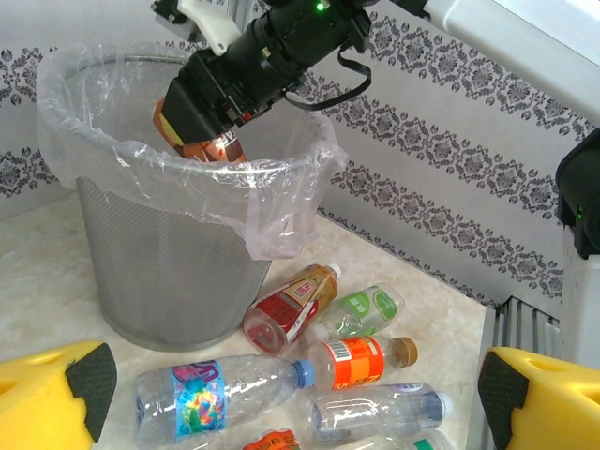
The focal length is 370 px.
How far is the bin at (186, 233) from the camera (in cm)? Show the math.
Actual size ~ 24.6 cm
Edge pixels: (40, 141), (289, 257)
Apparent size = sqrt((289 - 40)**2 + (257 - 141)**2) = 275 px
Depth = focal length * actual size / apparent size = 370 * 24.6 / 275 = 33.1 cm
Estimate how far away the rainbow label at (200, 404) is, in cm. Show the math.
Actual size ~ 6.3 cm
Edge pixels: (198, 363), (202, 431)
Apparent size = sqrt((202 - 198)**2 + (431 - 363)**2) = 68 px
Depth = focal length * actual size / apparent size = 370 * 6.3 / 68 = 34.3 cm
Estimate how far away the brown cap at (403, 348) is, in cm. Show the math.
Actual size ~ 3.7 cm
Edge pixels: (402, 338), (407, 365)
Apparent size = sqrt((407 - 402)**2 + (365 - 338)**2) = 27 px
Depth = focal length * actual size / apparent size = 370 * 3.7 / 27 = 50.7 cm
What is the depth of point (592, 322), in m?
0.320
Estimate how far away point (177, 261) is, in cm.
34.8
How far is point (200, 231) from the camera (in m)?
0.322
